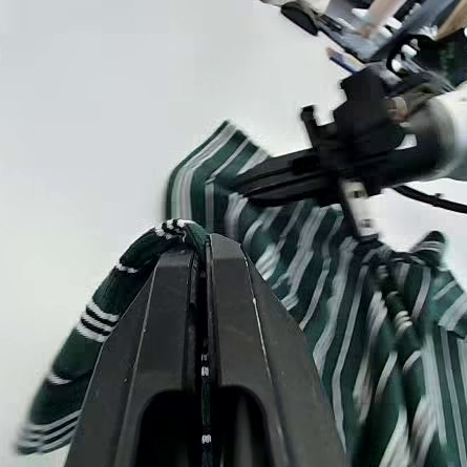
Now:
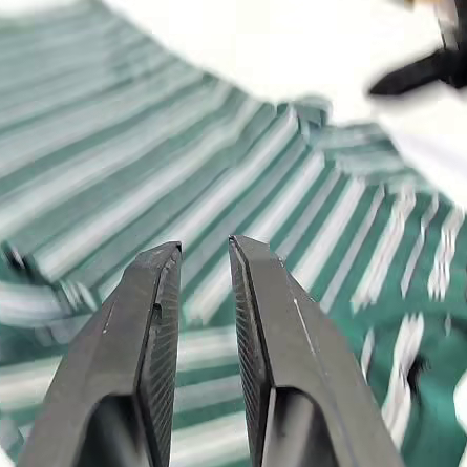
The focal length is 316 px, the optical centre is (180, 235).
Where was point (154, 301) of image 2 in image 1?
on the gripper
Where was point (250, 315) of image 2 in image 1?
on the gripper
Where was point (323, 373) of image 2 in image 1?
on the gripper
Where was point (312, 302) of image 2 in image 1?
on the gripper
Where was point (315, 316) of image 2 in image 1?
on the gripper
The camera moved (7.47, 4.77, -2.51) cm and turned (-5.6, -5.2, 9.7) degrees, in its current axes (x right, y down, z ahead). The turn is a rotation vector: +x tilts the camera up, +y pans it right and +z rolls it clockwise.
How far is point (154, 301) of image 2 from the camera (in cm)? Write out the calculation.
Same point in image 1: it moves with the camera, so can't triangulate
Estimated depth ≈ 6.7 cm
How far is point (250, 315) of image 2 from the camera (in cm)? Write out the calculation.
Same point in image 1: it moves with the camera, so can't triangulate
Estimated depth ≈ 6.4 cm
